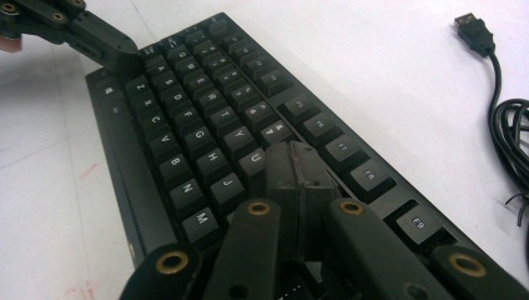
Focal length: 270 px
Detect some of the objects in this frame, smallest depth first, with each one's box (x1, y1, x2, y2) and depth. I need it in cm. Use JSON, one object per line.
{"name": "black USB cable", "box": [455, 14, 529, 226], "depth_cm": 15.4}
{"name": "black keyboard", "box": [86, 14, 480, 266], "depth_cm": 15.5}

